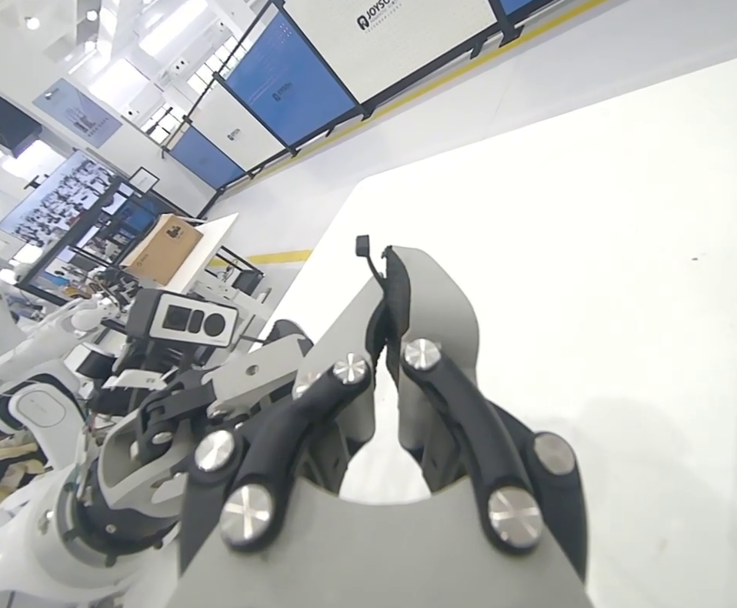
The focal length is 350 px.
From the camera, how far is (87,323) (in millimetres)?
1215

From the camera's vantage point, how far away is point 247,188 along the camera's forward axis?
4.697 meters

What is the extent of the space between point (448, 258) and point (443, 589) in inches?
14.45

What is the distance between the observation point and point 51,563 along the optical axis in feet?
0.748

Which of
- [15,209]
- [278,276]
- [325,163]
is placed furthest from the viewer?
[15,209]

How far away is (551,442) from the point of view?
0.072m

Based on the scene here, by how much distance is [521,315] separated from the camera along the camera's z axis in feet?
0.967

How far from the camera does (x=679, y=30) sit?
43.82 inches

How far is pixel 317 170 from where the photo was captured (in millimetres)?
3187

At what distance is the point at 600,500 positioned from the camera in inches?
7.92

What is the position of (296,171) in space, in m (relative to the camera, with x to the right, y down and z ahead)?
(-0.737, -1.430, 3.640)

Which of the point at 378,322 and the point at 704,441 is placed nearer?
the point at 378,322

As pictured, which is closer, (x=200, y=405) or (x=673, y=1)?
(x=200, y=405)

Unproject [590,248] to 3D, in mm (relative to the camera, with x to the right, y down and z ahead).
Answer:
(196, -49, 273)

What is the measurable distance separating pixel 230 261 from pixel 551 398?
9.645ft

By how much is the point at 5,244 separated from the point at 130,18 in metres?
3.019

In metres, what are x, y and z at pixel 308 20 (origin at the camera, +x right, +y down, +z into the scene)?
(-0.445, -2.157, 2.471)

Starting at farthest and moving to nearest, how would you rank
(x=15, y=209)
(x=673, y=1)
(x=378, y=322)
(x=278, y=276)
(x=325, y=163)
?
(x=15, y=209), (x=325, y=163), (x=278, y=276), (x=673, y=1), (x=378, y=322)

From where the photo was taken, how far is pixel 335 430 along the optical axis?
0.086m

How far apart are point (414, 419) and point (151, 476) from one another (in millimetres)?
162

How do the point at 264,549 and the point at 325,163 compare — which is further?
the point at 325,163

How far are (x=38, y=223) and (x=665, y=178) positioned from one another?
17.880ft

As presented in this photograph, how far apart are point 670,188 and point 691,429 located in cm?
19.0
